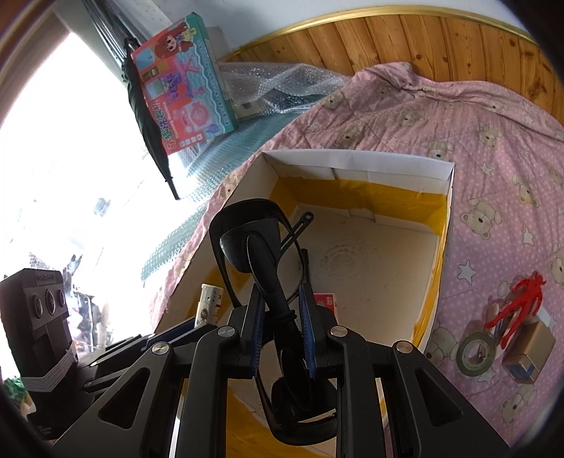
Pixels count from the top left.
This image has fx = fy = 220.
please estimate depth for the open cardboard box at (356,160)
Round it.

8 inches

Tell me how far into the scene pixel (357,212) sits, measured from the camera. Round it.

11 inches

Let me know whether pixel (304,70) is farther from the camera than 44 inches. Yes or no?

No

please estimate depth for pixel (203,333)
Round it.

5 inches

Identify whichever of pixel (271,237) and pixel (208,94) lies farther from the camera.

Pixel (208,94)

